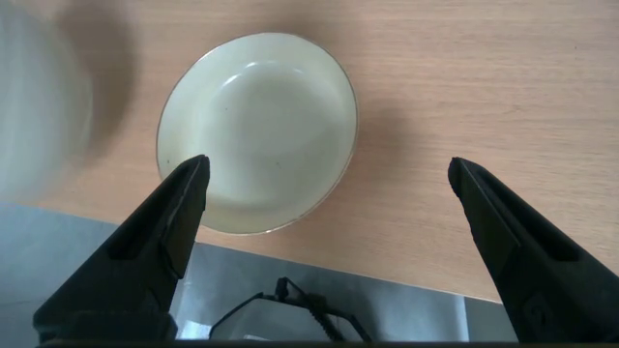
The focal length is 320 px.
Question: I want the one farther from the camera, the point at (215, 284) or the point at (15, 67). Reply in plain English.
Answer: Between the point at (215, 284) and the point at (15, 67), the greater distance from the camera belongs to the point at (215, 284).

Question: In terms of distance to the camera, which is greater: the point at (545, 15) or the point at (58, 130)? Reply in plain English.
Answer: Between the point at (545, 15) and the point at (58, 130), the object deeper in the scene is the point at (58, 130).

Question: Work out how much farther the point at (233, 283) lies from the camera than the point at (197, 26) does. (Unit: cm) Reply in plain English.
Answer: The distance from the camera to the point at (233, 283) exceeds that to the point at (197, 26) by 72.2 cm.

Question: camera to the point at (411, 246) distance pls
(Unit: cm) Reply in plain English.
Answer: The point at (411, 246) has a depth from the camera of 20.2 cm.

